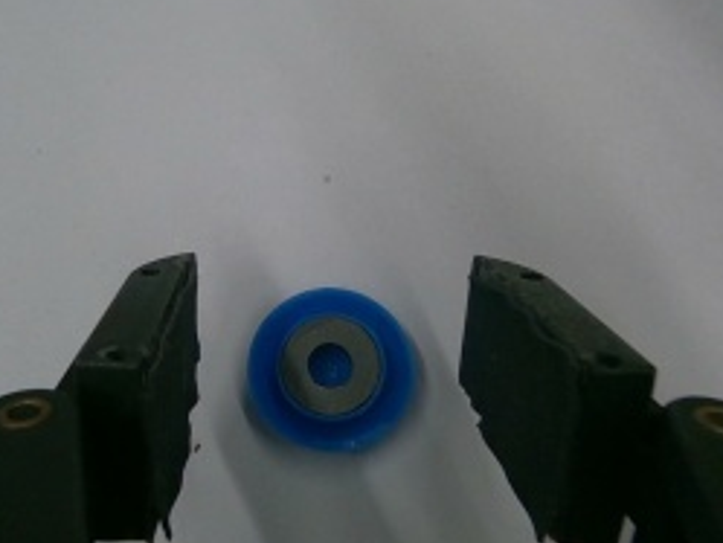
depth from camera for the spot at (317, 352) 120 mm.
Of the spot at (585, 509) and the spot at (416, 27), which one is farther from the camera? The spot at (416, 27).
The spot at (590, 407) closer than the spot at (457, 53)? Yes or no? Yes.
Estimate the camera's range to the spot at (280, 239). 130 mm.
For the log: distance between the spot at (416, 27) and the spot at (585, 509)? 113 mm.
How far apart, point to point, are the spot at (274, 524) and the spot at (280, 239)? 54 mm.
Please report the distance between the lens and the spot at (274, 524). 111 mm.
